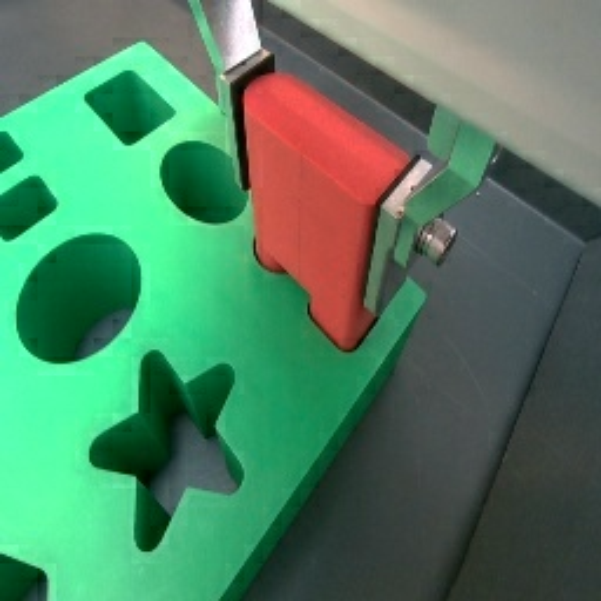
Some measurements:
**Question:** What distance separates point (198,348) from the camera in centimeters?
**Answer:** Point (198,348) sits about 15.4 cm away.

**Question:** Let me know the depth of the square located at (123,99). Answer in centimeters.
**Answer:** That's 24.6 cm.

**Question:** Based on this photo, what's the distance between the star located at (170,435) and the square located at (123,99) in centimeters?
**Answer:** Looks like 17.3 cm.

**Question:** Compute the depth of point (487,31) in camera coordinates. Answer in centimeters.
**Answer:** Its depth is about 6.2 cm.

**Question:** Which is closer to where the photo was taken from, the star located at (170,435) or point (287,336)?
**Answer:** The closer one is point (287,336).

**Question:** what is distance of point (505,95) to the camera
Answer in centimeters.
**Answer:** About 6.5 cm.

**Question:** Point (498,412) and point (287,336): distance in centimeters?
**Answer:** About 12.9 cm.

**Question:** What distance is there between point (198,348) and point (362,454) in centimeters?
**Answer:** About 9.5 cm apart.

